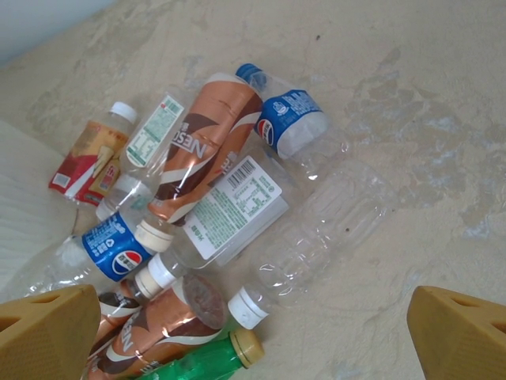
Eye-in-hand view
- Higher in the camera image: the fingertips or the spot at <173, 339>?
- the fingertips
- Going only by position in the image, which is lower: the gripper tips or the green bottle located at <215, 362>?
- the green bottle located at <215, 362>
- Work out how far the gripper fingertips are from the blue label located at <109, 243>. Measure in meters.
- 0.233 m
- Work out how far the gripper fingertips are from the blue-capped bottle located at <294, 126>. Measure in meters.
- 0.212 m
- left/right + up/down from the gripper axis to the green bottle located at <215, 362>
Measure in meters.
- left: 0.030 m / down: 0.160 m
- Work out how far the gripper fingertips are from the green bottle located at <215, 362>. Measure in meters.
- 0.185 m
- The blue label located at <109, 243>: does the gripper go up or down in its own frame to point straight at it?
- down
